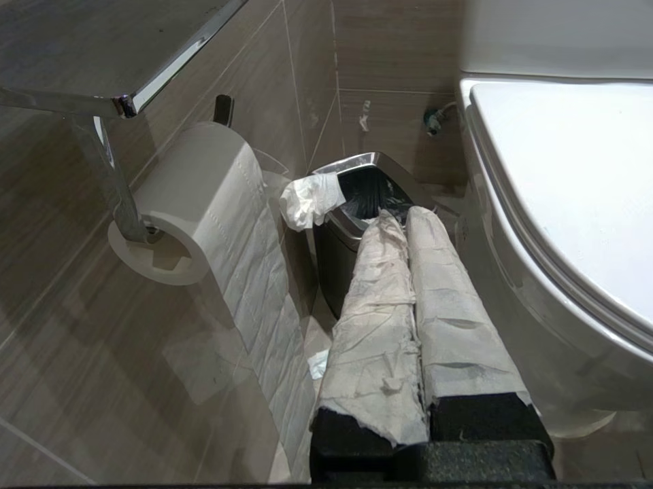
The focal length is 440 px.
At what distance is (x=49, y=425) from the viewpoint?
11.13 inches

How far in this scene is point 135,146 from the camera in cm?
33.6

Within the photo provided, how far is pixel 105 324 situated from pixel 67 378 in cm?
4.4

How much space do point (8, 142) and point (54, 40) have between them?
0.223 feet

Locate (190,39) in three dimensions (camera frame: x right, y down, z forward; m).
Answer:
(-0.060, -0.090, 0.200)

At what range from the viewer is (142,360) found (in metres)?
0.373

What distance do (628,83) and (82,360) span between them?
84.4 centimetres

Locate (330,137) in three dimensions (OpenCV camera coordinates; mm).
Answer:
(9, -249, 1033)

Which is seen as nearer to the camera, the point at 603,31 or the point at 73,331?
the point at 73,331

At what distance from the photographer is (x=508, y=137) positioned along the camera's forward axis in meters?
0.557

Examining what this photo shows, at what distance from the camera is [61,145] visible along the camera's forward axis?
272 millimetres

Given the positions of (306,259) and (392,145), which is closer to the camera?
(306,259)

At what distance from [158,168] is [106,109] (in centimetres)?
10.9

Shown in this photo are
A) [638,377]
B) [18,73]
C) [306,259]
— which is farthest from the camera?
[306,259]

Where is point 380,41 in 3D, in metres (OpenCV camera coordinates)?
(0.118, -0.450, 0.972)

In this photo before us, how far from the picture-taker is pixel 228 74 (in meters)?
0.476

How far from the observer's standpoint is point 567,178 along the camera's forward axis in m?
0.496

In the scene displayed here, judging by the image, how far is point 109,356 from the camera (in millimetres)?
333

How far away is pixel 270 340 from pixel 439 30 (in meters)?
0.821

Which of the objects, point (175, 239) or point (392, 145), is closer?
point (175, 239)

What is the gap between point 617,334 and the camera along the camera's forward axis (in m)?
0.384

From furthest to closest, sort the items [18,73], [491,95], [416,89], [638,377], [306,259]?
[416,89] > [306,259] > [491,95] > [638,377] > [18,73]

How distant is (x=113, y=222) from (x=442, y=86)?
3.020 ft
